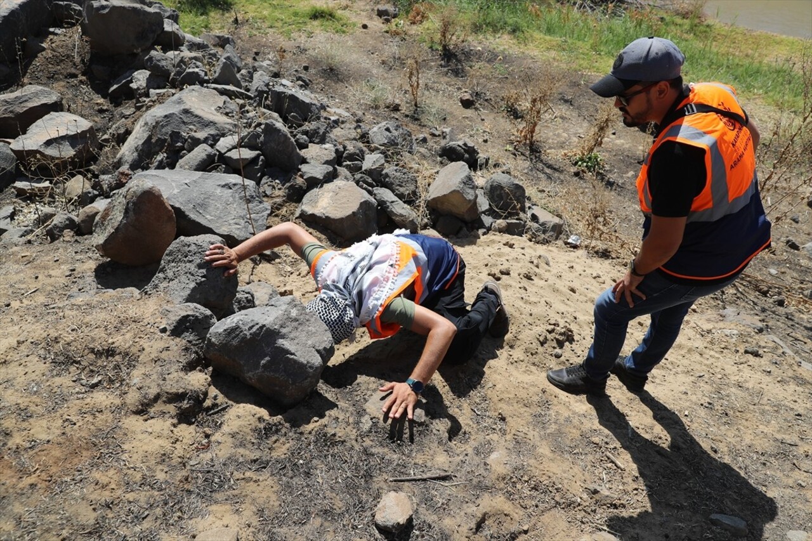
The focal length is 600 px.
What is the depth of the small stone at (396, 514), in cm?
251.4
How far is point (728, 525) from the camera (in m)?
2.79
